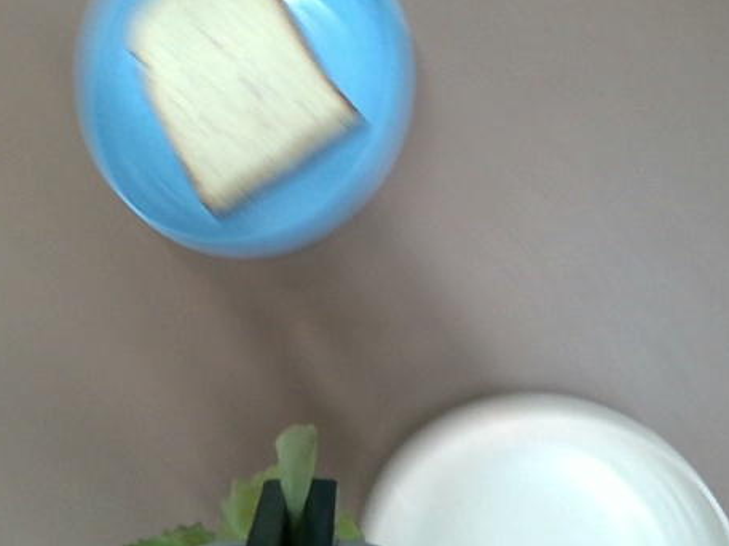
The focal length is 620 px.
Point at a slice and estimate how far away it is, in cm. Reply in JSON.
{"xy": [246, 101], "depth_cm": 35.0}
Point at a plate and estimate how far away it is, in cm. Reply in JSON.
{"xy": [348, 13], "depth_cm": 35.2}
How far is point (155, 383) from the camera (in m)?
0.400
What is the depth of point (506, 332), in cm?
35.3
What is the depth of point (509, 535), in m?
0.351
